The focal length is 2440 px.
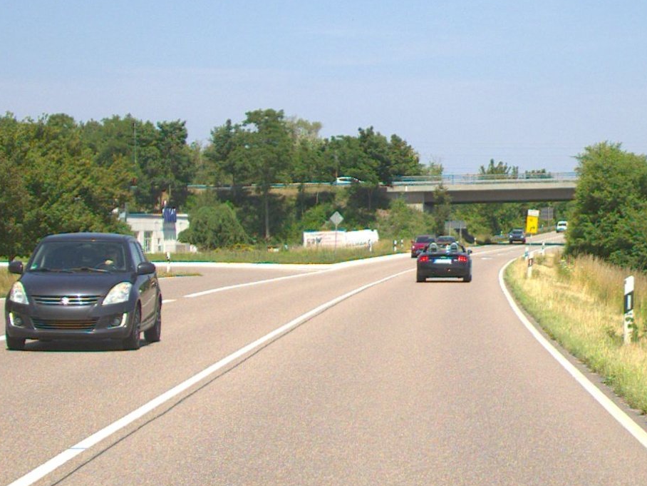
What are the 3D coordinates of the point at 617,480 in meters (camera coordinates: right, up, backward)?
(1.81, -1.45, -14.98)

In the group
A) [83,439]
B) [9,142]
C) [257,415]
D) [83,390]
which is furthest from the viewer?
[9,142]

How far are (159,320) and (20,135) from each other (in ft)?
155

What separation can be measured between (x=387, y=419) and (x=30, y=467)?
15.1 feet

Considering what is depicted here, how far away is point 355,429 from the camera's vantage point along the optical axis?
1865 centimetres

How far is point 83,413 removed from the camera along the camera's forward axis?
19.9 m

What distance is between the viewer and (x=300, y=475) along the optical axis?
15141 millimetres

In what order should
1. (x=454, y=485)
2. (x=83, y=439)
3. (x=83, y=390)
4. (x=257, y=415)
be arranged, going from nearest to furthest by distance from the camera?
(x=454, y=485) → (x=83, y=439) → (x=257, y=415) → (x=83, y=390)

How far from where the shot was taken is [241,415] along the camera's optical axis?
19939 mm

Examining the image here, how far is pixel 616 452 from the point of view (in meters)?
16.8

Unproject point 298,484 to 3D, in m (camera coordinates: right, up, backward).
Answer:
(-0.15, -1.43, -14.62)

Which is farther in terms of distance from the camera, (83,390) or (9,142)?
(9,142)

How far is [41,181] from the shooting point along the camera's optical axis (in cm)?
7893

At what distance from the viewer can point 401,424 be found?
62.7ft

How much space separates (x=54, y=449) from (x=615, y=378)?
9.63 meters

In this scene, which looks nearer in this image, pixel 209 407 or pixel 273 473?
pixel 273 473

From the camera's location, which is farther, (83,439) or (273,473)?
(83,439)

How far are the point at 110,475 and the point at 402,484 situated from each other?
6.06 feet

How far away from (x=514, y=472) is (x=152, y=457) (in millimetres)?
2491

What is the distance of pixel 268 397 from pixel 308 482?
7354mm

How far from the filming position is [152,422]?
1920 centimetres

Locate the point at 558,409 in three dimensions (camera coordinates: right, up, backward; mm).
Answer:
(1999, -1413, -20735)

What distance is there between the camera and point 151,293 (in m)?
32.7
